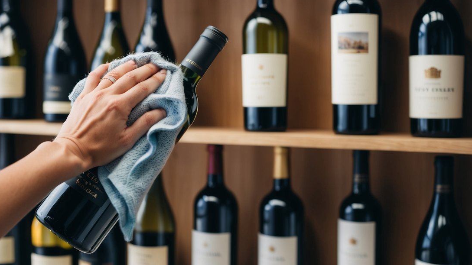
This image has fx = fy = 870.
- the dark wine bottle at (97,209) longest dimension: 30.3 centimeters
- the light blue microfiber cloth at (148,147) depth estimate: 100.6 centimeters
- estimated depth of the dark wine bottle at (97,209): 101.7 centimeters
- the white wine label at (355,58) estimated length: 12.8 centimeters
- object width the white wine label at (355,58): 6.4 centimeters
